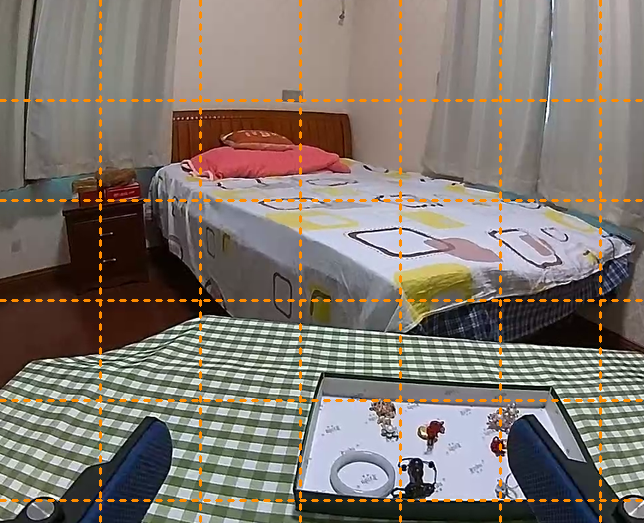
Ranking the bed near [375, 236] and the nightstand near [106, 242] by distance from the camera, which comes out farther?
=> the nightstand
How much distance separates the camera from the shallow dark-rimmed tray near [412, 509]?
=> around 0.33 meters
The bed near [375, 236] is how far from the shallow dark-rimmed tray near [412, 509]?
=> around 0.78 meters
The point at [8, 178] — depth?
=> around 1.80 meters
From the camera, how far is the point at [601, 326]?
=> around 1.67 meters
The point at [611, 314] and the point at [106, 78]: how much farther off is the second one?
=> around 0.39 meters
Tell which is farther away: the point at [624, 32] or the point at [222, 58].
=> the point at [222, 58]
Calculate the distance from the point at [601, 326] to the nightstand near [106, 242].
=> around 2.59 meters
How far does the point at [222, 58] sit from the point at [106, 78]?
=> around 0.81 meters
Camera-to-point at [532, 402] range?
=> around 0.50 meters
